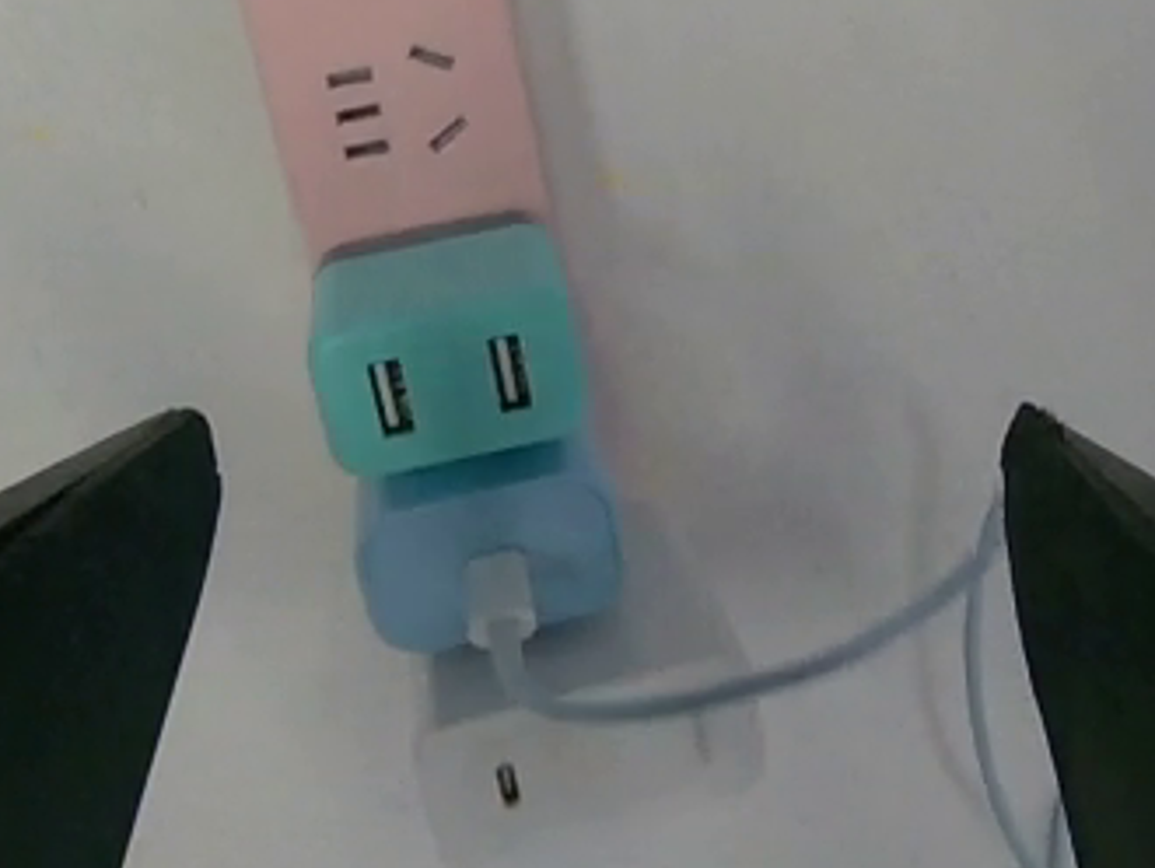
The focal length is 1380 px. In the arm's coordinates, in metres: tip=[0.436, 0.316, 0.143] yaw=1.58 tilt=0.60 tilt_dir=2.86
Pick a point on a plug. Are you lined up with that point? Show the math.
Plug: pixel (449, 358)
Where the gripper would land if lowered straight down: (541, 277)
Error right in the picture: about -0.014 m
Error up in the picture: about -0.011 m
Picture right, in the arm's axes = (cos(yaw), sin(yaw)) = (cos(1.58), sin(1.58)) = (-0.009, 1.000)
Picture up, in the arm's axes = (-sin(yaw), cos(yaw)) = (-1.000, -0.009)
Move = error right * picture right + error up * picture up = -0.014 * (-0.009, 1.000) + (-0.011) * (-1.000, -0.009) = (0.011, -0.014) m
Target = tip + move = (0.436, 0.316) + (0.011, -0.014) = (0.447, 0.302) m
Length of the move = sqrt(0.011^2 + (-0.014)^2) = 0.018 m
Lined up (within 0.02 m)? 0.018 < 0.02, so yes
